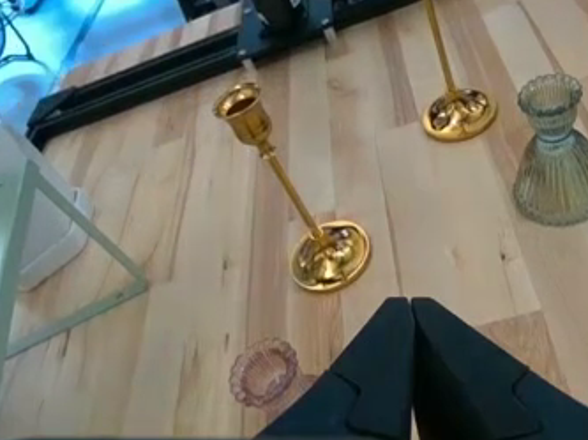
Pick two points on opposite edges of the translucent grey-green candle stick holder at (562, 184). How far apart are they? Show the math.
Actual span ≈ 10.9 cm
Opposite edges: (562, 75), (562, 225)
Span in pixels = 225 − 75 = 150 px
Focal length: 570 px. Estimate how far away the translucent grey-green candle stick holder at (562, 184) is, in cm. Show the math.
Distance = focal length × actual span ÷ span in pixels = 570 × 10.9 ÷ 150 = 41.4 cm
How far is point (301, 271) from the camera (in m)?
0.47
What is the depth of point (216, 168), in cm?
62.2
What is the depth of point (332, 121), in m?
0.61
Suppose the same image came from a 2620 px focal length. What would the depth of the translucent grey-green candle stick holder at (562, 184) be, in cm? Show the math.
Distance = focal length × actual span ÷ span in pixels = 2620 × 10.9 ÷ 150 = 190.4 cm
